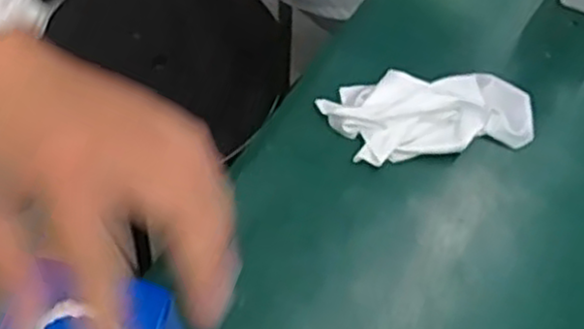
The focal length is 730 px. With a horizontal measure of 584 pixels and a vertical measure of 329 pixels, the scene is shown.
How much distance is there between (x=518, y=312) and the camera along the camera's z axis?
20.64 inches

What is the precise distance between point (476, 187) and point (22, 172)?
349 mm

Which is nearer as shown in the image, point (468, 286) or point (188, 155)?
point (188, 155)

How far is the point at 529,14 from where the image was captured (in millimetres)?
588

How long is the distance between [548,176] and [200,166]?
0.329 metres

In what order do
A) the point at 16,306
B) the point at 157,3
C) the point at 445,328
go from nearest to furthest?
the point at 16,306 → the point at 445,328 → the point at 157,3

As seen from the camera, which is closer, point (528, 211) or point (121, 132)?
point (121, 132)

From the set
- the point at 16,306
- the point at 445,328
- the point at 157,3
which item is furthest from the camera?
the point at 157,3

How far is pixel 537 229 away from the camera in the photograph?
54.8cm

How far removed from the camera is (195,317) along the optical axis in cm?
31.8

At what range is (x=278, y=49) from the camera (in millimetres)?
934

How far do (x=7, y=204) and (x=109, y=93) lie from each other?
0.224 ft

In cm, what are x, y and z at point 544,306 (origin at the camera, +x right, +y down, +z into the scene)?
(17.5, 9.7, 52.8)

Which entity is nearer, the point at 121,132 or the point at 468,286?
the point at 121,132

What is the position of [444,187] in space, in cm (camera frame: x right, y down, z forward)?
(11.0, 1.6, 54.1)

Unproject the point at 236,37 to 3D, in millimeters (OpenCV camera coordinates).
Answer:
(-72, -166, 940)

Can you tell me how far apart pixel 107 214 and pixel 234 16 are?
0.670m

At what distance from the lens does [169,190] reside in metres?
0.313

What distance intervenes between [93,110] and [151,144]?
3.0 cm

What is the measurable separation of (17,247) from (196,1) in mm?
689

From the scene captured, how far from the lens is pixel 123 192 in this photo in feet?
1.004

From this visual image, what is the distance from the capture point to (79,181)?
30.3cm

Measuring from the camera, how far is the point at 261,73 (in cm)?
93.6
